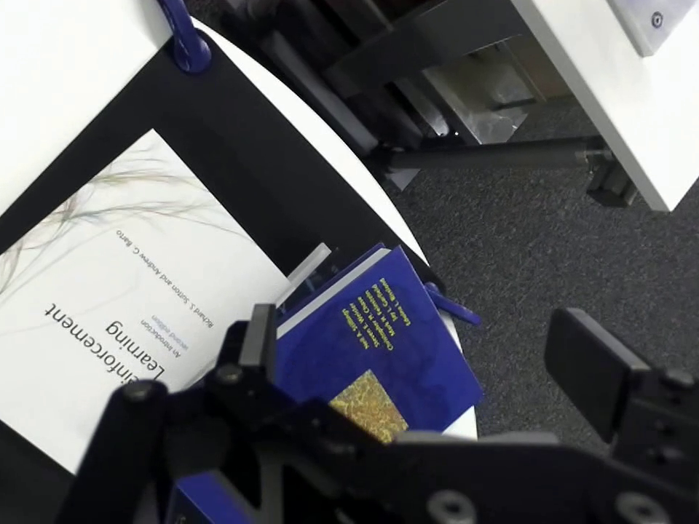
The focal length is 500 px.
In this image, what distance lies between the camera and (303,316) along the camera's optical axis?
1.338 ft

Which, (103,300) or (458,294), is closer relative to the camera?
(103,300)

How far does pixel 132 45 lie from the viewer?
1.295 ft

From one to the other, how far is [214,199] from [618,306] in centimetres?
168.9

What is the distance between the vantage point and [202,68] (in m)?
0.415

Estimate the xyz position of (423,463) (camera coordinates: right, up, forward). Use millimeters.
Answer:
(12, -33, 83)

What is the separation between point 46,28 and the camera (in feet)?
1.214

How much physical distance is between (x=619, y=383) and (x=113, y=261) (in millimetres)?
357

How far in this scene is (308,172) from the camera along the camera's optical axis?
470mm

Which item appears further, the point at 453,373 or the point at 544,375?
the point at 544,375

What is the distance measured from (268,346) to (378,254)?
1.037 feet

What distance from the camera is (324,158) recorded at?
47.5 centimetres

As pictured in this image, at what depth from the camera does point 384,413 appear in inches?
17.62

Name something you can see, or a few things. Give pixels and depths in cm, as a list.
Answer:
- white book (94, 292): 37.6 cm
- flat black rectangular sheet (261, 160): 45.1 cm
- grey carpet floor (494, 241): 150.0 cm

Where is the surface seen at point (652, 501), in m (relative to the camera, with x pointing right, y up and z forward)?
(0.043, -0.034, 0.074)

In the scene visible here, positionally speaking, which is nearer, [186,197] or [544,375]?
[186,197]

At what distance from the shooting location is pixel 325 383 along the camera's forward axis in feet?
1.372

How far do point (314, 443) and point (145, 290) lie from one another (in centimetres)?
34.5
